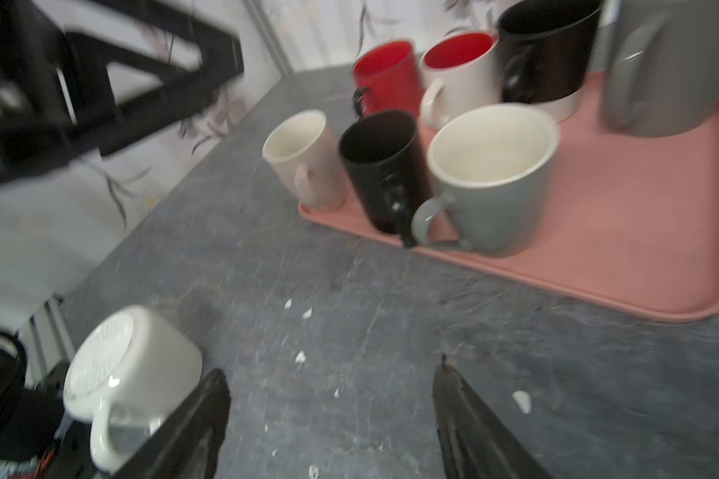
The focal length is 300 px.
If you packed items into a bag while scanning the picture left to right, would the white mug at 135,370 go in after the grey mug at 679,26?
no
In image pixels, stepping by dx = x of the black mug at 371,142 minus x of the white mug at 135,370 moves you which way, right or left?
right
To slide the pink tray at 634,244 away from the centre of the photo, which side of it should I push, left or right?
left
Which side of the grey mug at 679,26, left or right from the camera's view, is farther from the black mug at 371,142 for a hand to reach in?
right
